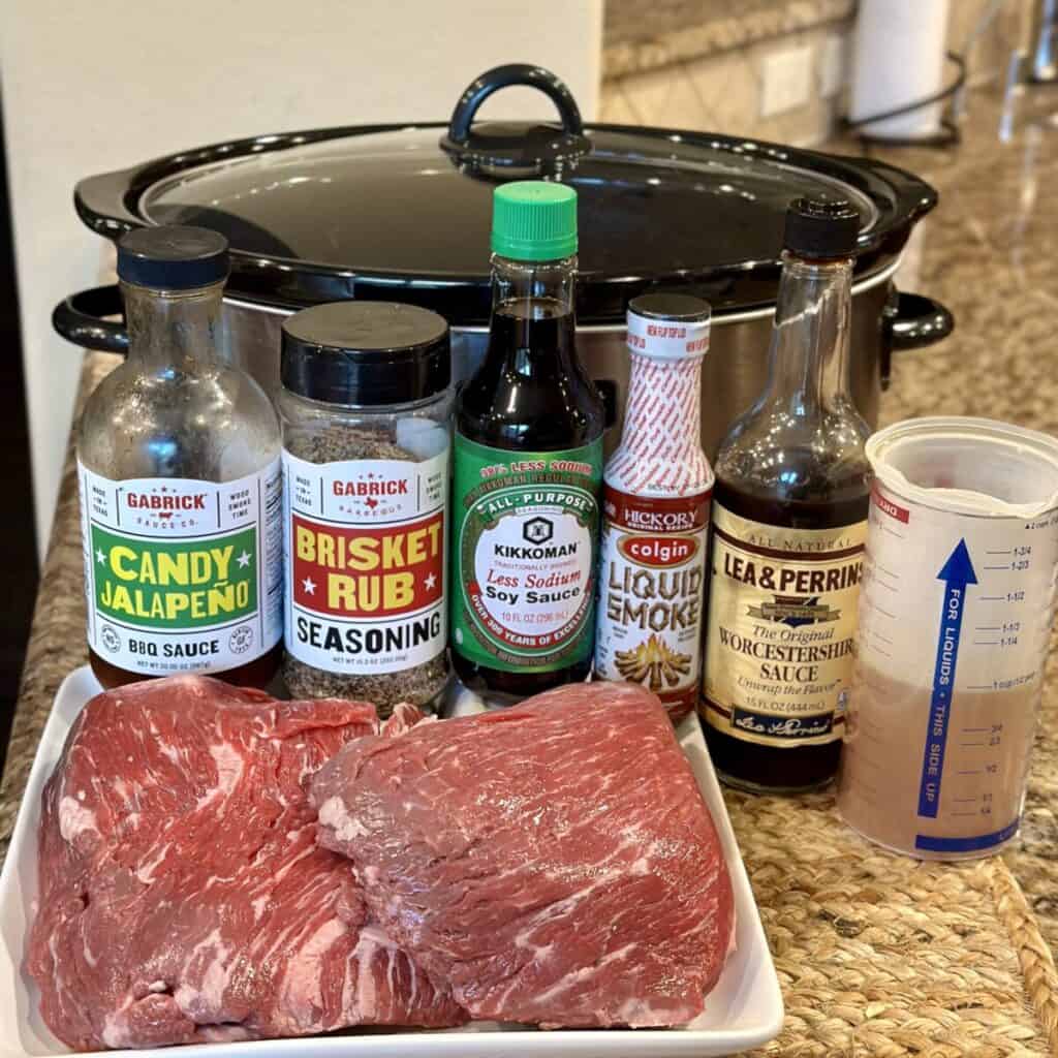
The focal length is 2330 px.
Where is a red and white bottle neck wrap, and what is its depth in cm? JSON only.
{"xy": [661, 430], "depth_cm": 88.9}
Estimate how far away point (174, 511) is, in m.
0.874
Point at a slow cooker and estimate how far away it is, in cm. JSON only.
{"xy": [441, 236], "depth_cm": 96.1}
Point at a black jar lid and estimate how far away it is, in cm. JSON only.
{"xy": [366, 352], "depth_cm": 85.7}
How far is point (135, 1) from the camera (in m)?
1.246
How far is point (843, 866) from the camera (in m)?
0.899
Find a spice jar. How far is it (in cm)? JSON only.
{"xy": [366, 501], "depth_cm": 88.0}
